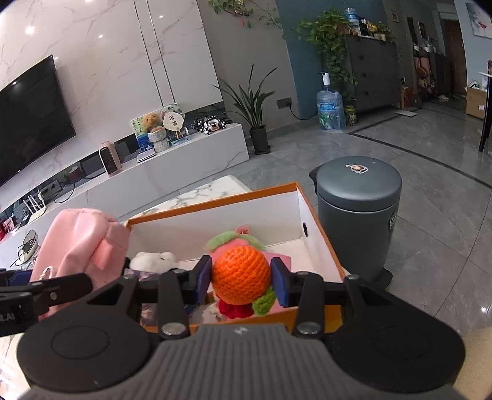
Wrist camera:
Question: Please tell me the depth of the white plush toy at x=156, y=263 as seen from the camera.
Answer: approx. 0.292 m

Question: Please give distance of the crocheted orange ball at x=241, y=274 from the orange-rimmed box at x=279, y=215.
Answer: approx. 0.267 m

Question: Could a parallel gripper set to 0.076 m close around the crocheted orange ball at x=241, y=274?
Answer: yes

Question: In the actual world, the white plush toy at x=156, y=263 is how far from the grey bin at x=357, y=190?
Answer: approx. 0.462 m

Question: depth from camera for the orange-rimmed box at x=279, y=215
Answer: approx. 0.377 m

Question: Farther one, the grey bin at x=357, y=190 or the crocheted orange ball at x=241, y=274?
Answer: the grey bin

